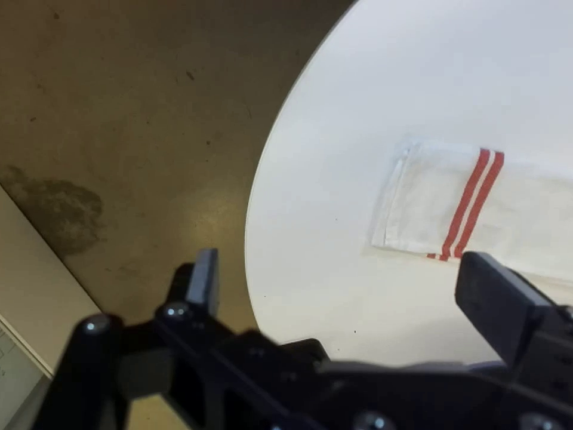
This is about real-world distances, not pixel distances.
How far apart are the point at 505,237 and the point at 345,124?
22.7 cm

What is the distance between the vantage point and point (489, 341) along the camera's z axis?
14.6 centimetres

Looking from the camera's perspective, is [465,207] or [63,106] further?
[63,106]

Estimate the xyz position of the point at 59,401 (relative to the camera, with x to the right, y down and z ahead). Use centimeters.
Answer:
(-4.3, 3.6, 8.1)

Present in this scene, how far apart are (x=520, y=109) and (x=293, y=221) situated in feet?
0.857

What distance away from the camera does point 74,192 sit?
1483 millimetres

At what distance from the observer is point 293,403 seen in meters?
0.078

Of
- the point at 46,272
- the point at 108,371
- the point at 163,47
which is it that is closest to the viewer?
the point at 108,371

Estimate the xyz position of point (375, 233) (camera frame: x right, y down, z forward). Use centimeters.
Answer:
(10.4, 2.2, 52.9)

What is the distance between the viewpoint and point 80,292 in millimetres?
1691

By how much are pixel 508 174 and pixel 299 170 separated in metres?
0.219

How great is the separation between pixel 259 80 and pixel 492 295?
1.169m

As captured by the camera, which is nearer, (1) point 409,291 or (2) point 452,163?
(2) point 452,163

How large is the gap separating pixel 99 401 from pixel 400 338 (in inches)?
22.97

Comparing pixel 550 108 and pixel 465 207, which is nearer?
pixel 550 108

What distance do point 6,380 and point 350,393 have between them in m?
1.710

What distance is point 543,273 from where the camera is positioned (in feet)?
1.758

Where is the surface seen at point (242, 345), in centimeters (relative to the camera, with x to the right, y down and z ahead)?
(-1.0, 2.8, 9.4)

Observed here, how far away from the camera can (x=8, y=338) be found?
1439mm

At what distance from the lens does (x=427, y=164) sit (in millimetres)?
480

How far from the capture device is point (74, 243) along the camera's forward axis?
160.4 cm

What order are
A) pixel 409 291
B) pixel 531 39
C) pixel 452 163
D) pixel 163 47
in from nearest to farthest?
1. pixel 531 39
2. pixel 452 163
3. pixel 409 291
4. pixel 163 47

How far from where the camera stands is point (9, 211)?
4.952 ft
